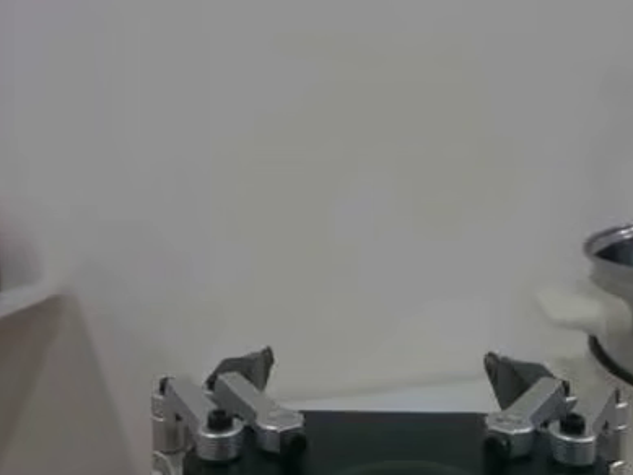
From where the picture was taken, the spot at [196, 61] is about 68.4 cm away.
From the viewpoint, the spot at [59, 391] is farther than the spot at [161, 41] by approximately 11.1 cm.
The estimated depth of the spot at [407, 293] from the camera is 70.4 cm.
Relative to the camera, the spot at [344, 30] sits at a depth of 65.4 cm.
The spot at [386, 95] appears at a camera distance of 66.1 cm.
